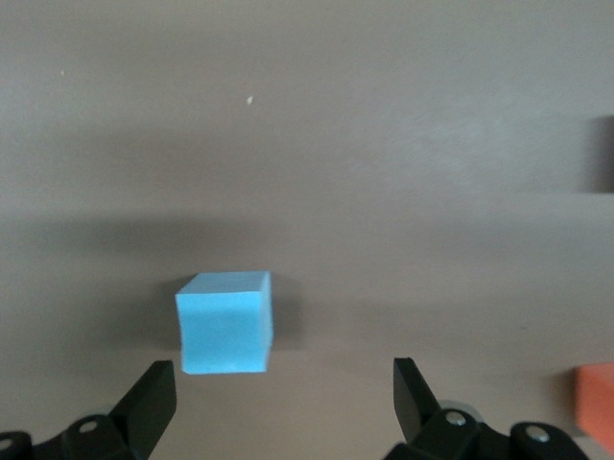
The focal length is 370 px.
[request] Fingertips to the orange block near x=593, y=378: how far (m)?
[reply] 0.301 m
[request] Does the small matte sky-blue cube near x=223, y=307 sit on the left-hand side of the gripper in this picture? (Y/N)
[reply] Y
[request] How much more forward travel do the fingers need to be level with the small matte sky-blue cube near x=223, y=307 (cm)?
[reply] 7.0 cm
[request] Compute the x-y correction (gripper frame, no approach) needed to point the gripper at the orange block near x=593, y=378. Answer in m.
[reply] 0.254 m right; 0.082 m down
